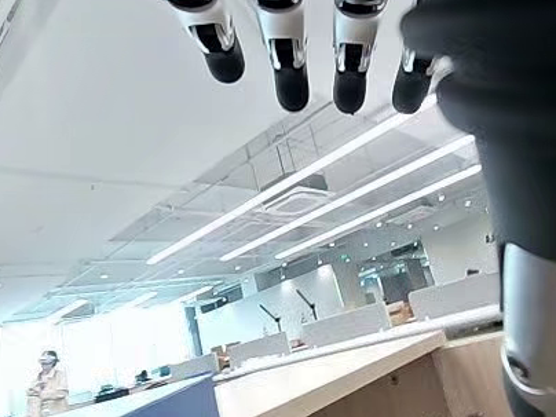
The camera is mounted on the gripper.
### Please report the distance between the lens and the spot at <493, 207>. Measure in inches.
around 2.6 inches

### Please report the distance between the lens and the spot at <534, 318>. Measure in inches.
around 2.6 inches

### Please report the distance between the lens and the spot at <551, 90>. Measure in inches.
around 1.9 inches

### Please report the distance between the lens and the spot at <211, 26>. Measure in inches.
around 6.4 inches

